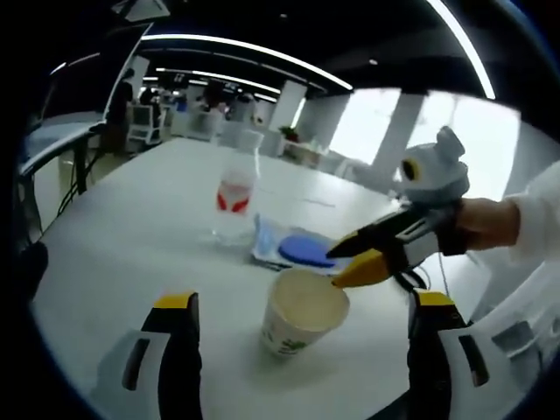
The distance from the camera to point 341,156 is 3.15 m.
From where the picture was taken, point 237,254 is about 0.28 m away.
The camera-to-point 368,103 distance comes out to 3.29 m.
